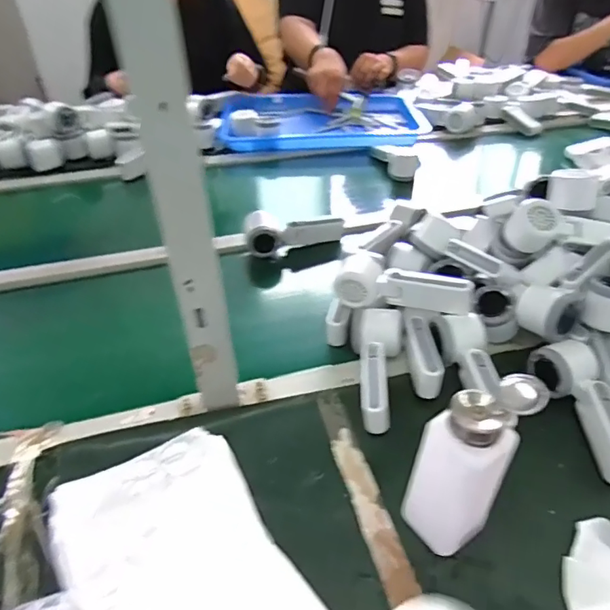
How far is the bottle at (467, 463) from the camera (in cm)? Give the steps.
Edge pixels: (492, 395), (427, 547)
Real size ≈ 13.7 cm
Size in pixels = √((492 − 427)² + (547 − 395)²) = 165 px
Focal length ≈ 510 px
Depth = focal length × real size / size in pixels = 510 × 13.7 / 165 = 42.3 cm
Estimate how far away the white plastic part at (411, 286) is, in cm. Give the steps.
Edge pixels: (334, 278), (474, 286)
Real size ≈ 17.7 cm
Size in pixels = √((474 − 334)² + (286 − 278)²) = 140 px
Depth = focal length × real size / size in pixels = 510 × 17.7 / 140 = 64.5 cm
